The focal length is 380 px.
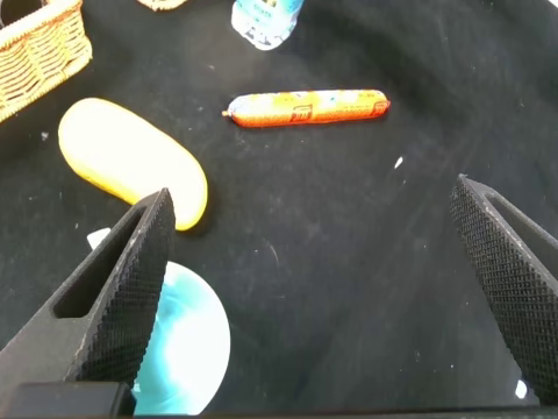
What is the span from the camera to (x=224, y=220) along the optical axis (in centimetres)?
30.2

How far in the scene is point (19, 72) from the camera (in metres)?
0.266

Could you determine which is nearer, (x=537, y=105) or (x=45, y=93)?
(x=45, y=93)

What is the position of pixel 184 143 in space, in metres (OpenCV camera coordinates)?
(-0.079, -0.055, 0.317)

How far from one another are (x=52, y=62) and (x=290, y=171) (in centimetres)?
20.5

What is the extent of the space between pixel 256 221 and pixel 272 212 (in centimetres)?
1.7

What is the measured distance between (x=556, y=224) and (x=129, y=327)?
479 mm

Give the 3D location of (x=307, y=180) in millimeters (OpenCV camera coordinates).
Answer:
(26, -26, 339)

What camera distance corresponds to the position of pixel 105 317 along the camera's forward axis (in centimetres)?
7.4

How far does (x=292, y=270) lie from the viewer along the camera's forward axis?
302 millimetres

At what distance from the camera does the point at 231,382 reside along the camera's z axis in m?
0.257

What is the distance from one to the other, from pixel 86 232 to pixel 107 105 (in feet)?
0.301

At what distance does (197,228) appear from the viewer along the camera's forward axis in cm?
29.2

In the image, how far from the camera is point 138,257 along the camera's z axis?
9.0cm

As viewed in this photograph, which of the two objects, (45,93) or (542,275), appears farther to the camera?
(45,93)

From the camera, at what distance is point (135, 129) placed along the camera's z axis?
0.264m

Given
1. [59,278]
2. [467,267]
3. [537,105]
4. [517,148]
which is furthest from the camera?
[537,105]

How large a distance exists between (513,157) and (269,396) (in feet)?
1.244

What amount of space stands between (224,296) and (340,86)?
24.8 centimetres

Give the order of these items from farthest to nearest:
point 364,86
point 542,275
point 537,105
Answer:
1. point 537,105
2. point 364,86
3. point 542,275

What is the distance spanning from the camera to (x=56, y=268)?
0.831 ft

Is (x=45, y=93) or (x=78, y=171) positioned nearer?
(x=78, y=171)

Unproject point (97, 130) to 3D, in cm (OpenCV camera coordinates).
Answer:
(-12.5, -5.4, 25.7)
